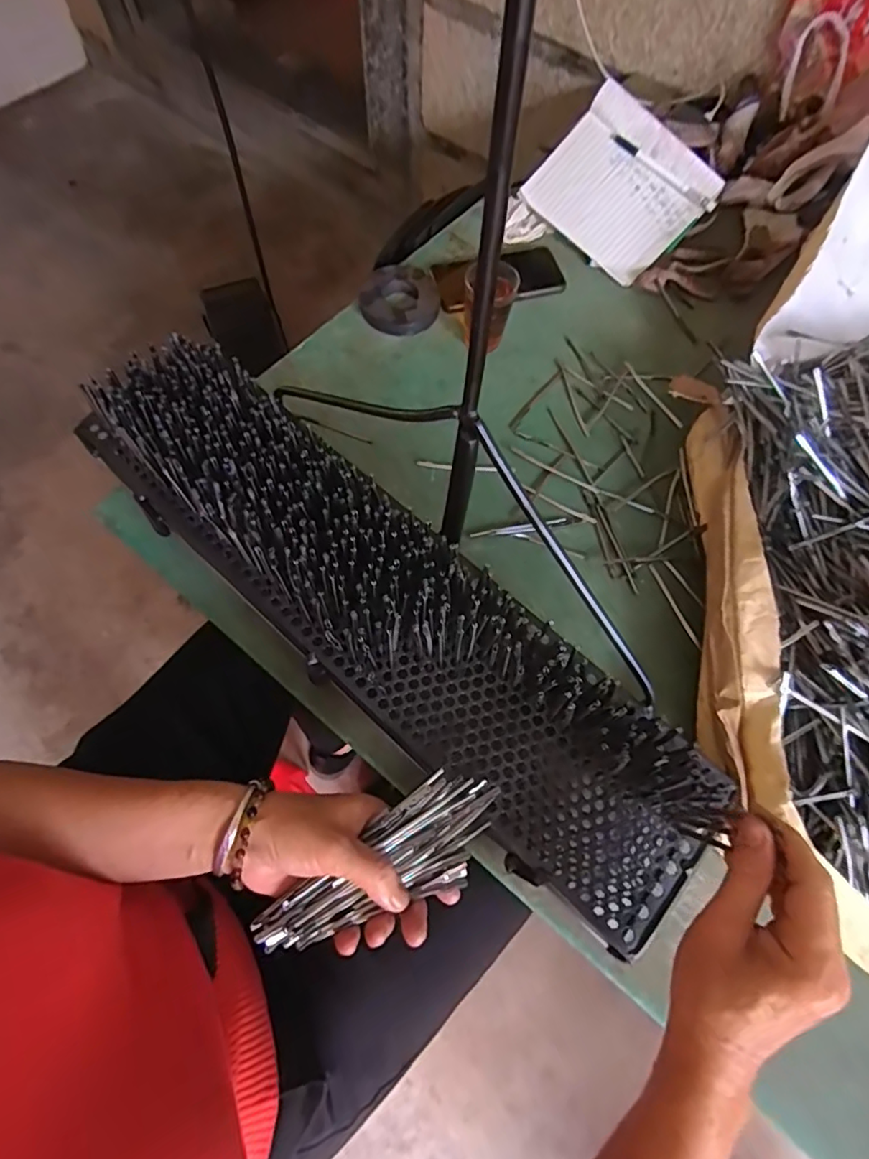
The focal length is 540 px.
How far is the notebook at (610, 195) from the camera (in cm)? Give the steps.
Edge pixels: (566, 135), (678, 237)
Real size ≈ 19.5 cm
Size in pixels = √((678 - 566)² + (237 - 135)²) = 151 px
Depth = focal length × real size / size in pixels = 540 × 19.5 / 151 = 69.7 cm
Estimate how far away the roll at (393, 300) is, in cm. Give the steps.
Edge pixels: (357, 300), (440, 300)
Real size ≈ 10.1 cm
Size in pixels = 440 - 357 = 83 px
Depth = focal length × real size / size in pixels = 540 × 10.1 / 83 = 65.7 cm
